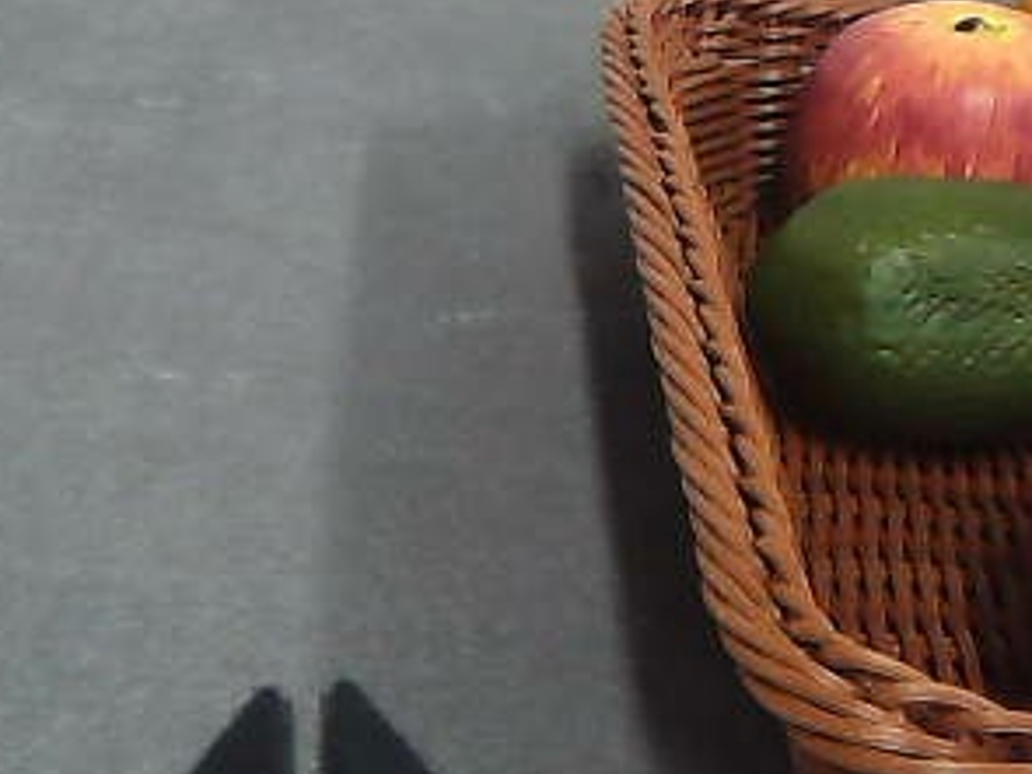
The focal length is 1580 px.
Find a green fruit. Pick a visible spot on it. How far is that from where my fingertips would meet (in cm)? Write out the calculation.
Where the fingertips would meet: at (322, 734), depth ≈ 12.3 cm
Green fruit: at (925, 313), depth ≈ 32.0 cm
Forward = object depth − fingertip depth = 32.0 − 12.3 = 19.7 cm
Right of the fingertips ≈ 12.2 cm
Down from the fingertips ≈ -3.7 cm
Straight-line distance = √(forward² + right² + down²) = √(19.7² + 12.2² + (-3.7)²) = 23.5 cm
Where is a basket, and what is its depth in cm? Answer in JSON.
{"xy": [862, 569], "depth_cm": 31.3}
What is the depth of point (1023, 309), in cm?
32.1
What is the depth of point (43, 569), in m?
0.31
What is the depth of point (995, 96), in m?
0.36
